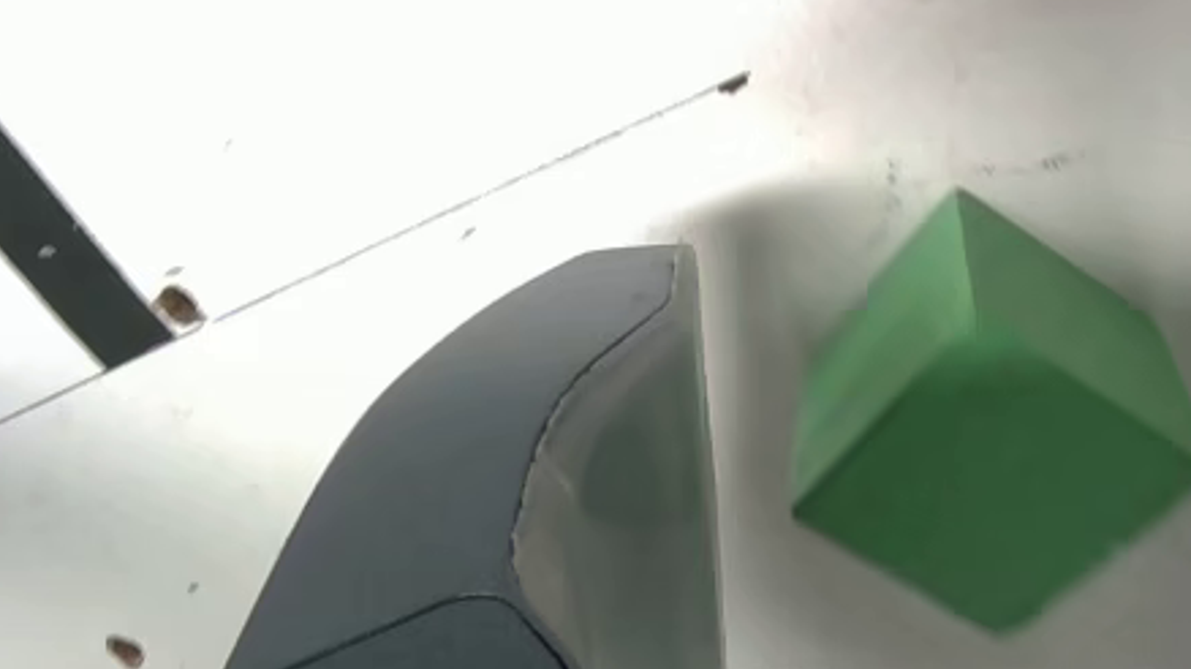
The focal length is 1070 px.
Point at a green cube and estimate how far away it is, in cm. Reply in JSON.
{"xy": [1007, 439], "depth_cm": 13.5}
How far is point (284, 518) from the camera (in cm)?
21.9
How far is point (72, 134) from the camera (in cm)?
18.0
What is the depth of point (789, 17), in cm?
15.1
